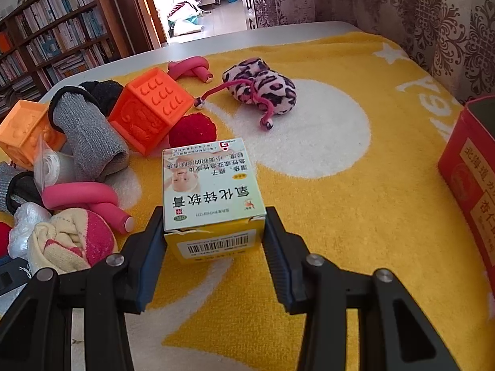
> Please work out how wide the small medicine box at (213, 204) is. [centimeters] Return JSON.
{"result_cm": 4.4}
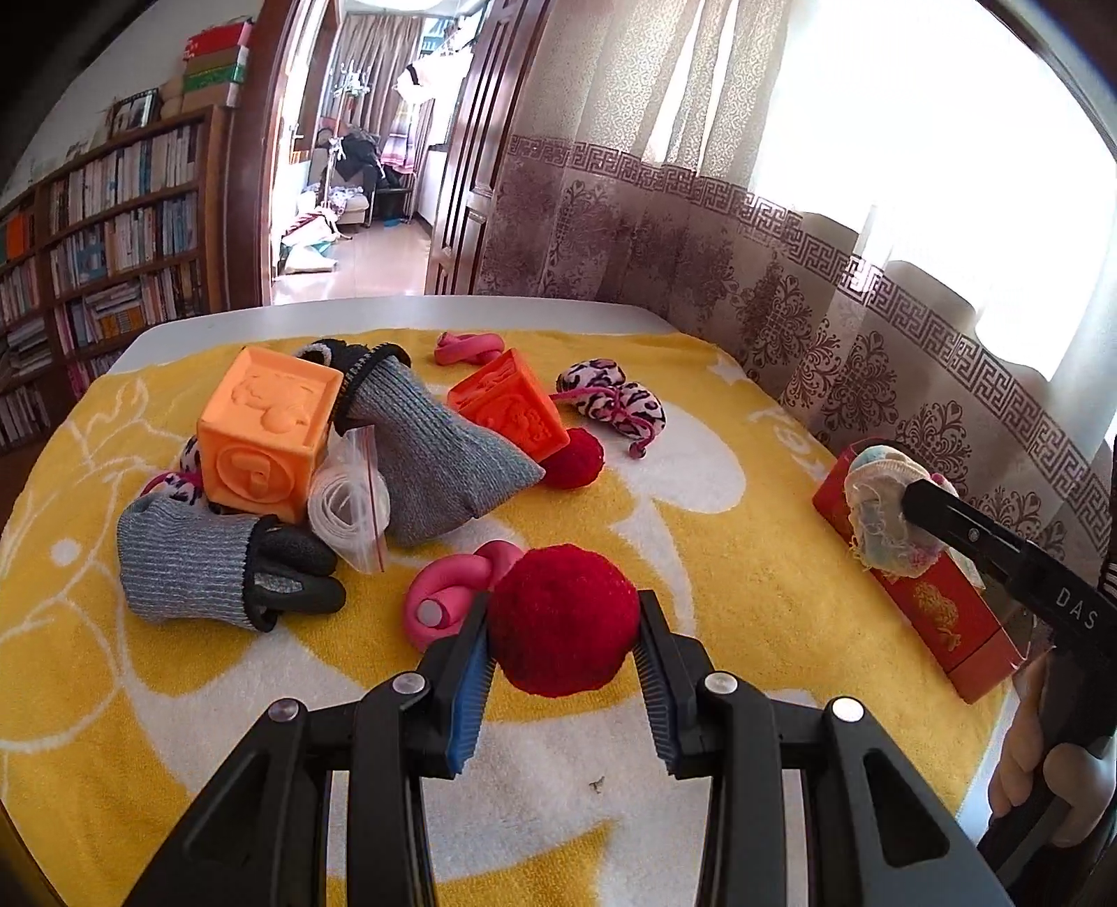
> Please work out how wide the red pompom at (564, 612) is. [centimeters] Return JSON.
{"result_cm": 3.9}
